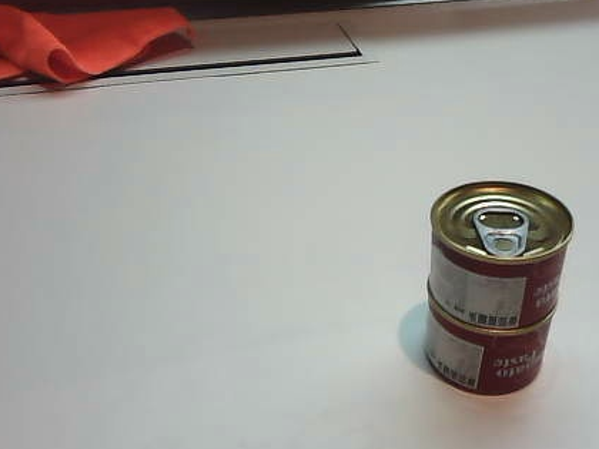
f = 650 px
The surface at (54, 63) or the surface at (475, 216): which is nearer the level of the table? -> The surface at (54, 63) is lower.
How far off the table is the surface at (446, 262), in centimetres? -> It's 6.4 centimetres up.
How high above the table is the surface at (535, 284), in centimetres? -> It's 6.0 centimetres up.
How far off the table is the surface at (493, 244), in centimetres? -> It's 7.5 centimetres up.
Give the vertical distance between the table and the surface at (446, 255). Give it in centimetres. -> It's 6.7 centimetres up.
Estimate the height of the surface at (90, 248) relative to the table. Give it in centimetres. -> It's 0.0 centimetres up.
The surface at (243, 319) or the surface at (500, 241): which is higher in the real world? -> The surface at (500, 241) is higher.
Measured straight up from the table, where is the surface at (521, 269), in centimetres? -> It's 6.9 centimetres up.
